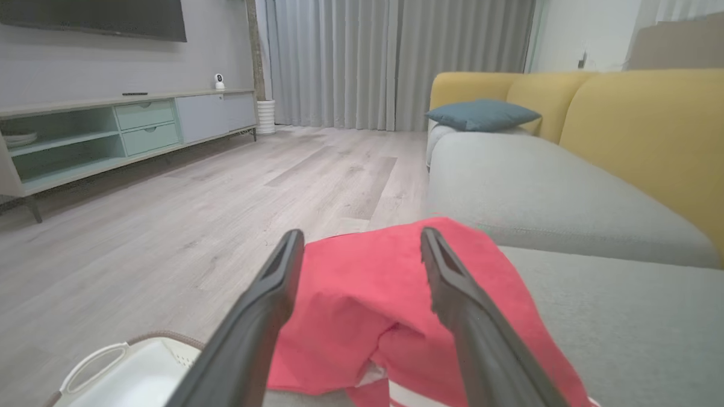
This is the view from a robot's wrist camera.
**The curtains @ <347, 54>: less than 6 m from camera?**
yes

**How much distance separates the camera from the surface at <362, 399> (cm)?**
22.1 cm

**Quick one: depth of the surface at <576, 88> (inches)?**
55.5 in

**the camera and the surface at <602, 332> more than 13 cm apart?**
yes

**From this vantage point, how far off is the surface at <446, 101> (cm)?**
274.2 cm

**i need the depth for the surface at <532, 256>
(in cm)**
44.1 cm

